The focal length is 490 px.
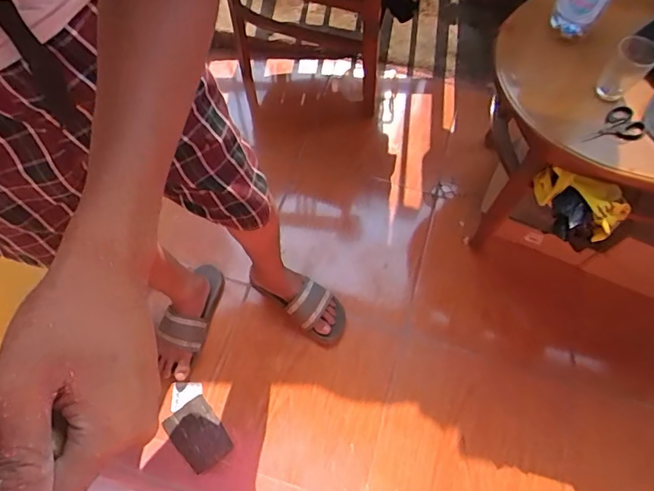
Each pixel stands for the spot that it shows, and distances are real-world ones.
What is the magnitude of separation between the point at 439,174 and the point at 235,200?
2.885 feet

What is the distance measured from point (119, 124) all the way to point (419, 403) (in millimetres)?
1032

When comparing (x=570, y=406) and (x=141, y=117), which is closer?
(x=141, y=117)

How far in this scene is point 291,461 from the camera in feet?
3.56

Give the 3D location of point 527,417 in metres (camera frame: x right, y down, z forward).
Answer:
(0.491, 0.422, 1.210)

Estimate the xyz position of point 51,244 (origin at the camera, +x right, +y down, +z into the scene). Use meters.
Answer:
(-0.407, -0.002, 0.710)

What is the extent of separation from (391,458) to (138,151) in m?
1.03

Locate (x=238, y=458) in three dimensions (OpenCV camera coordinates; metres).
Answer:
(-0.199, 0.477, 1.087)

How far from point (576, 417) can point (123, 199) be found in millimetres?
1253

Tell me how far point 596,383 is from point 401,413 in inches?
22.51

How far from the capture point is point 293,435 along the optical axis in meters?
1.11

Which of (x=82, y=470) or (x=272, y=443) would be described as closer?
(x=82, y=470)

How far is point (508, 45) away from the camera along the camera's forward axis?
1.03m

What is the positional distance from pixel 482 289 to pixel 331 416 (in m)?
0.53

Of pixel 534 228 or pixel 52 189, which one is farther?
pixel 534 228

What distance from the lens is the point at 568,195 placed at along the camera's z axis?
90.2cm

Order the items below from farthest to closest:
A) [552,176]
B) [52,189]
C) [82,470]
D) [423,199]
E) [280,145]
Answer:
1. [280,145]
2. [423,199]
3. [552,176]
4. [52,189]
5. [82,470]

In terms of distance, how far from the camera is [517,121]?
37.27 inches

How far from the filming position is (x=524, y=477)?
3.576 feet

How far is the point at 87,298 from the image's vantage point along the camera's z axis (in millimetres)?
224

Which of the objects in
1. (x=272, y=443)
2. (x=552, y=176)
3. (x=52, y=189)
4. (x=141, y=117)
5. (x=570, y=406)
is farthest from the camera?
(x=570, y=406)

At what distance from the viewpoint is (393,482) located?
1.09m

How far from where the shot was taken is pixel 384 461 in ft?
3.62
